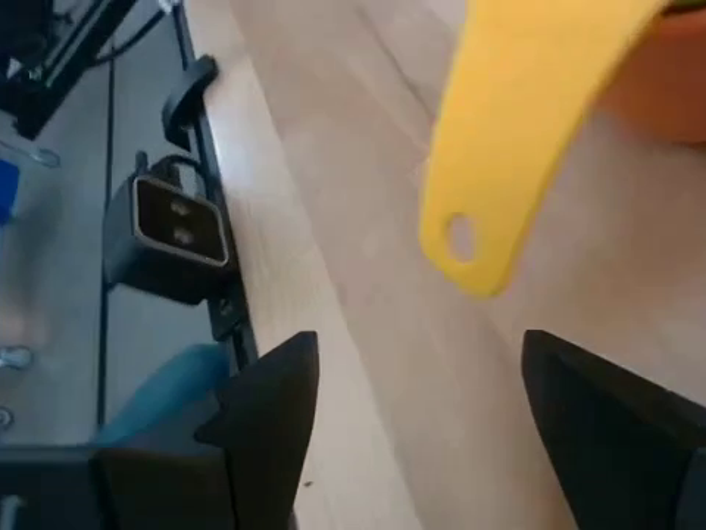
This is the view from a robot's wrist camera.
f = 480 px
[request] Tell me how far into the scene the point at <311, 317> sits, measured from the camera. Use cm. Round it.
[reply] 19 centimeters.
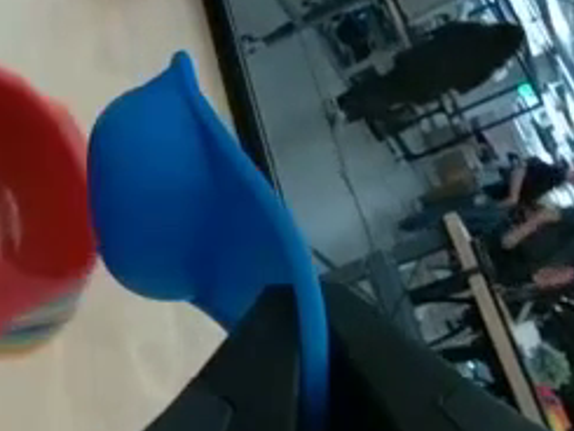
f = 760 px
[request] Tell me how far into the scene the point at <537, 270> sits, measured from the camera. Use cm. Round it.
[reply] 313 centimeters.
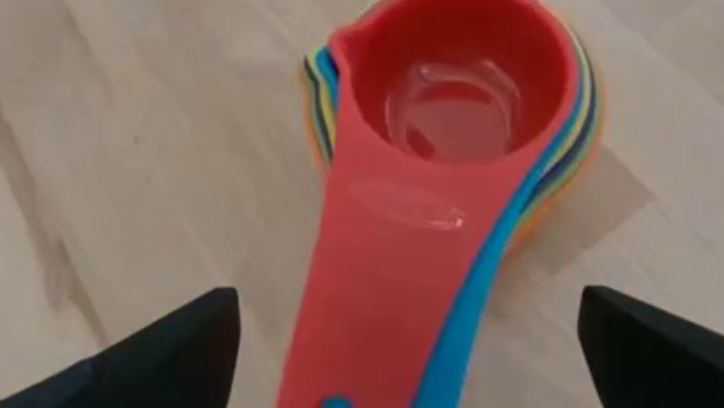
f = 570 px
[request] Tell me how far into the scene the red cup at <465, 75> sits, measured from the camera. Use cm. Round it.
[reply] 17 centimeters.
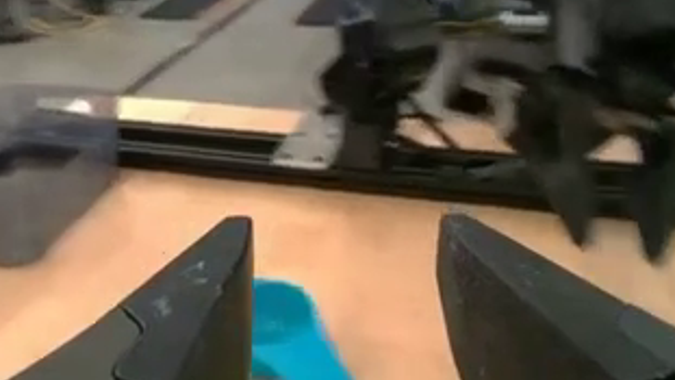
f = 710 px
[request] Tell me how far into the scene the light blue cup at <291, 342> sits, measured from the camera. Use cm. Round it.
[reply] 41 centimeters.
